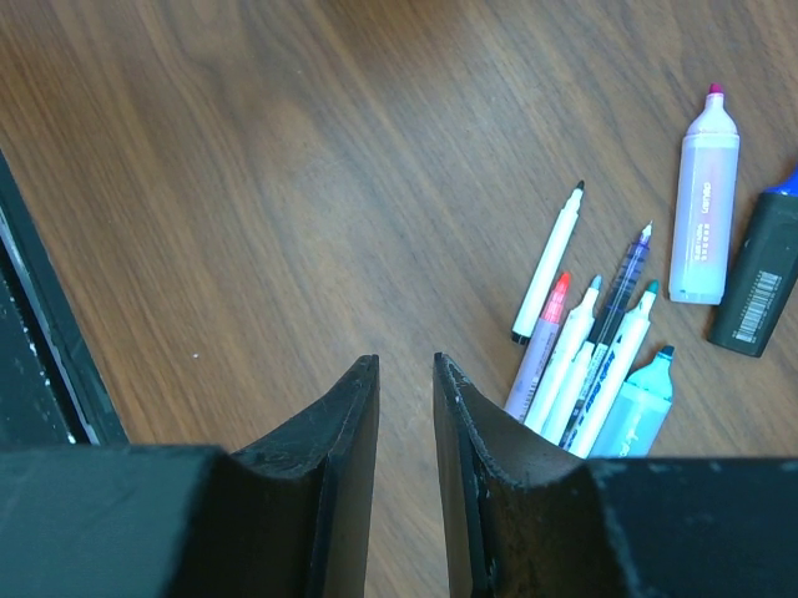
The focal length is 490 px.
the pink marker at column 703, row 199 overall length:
0.104m
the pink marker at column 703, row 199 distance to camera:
0.225m
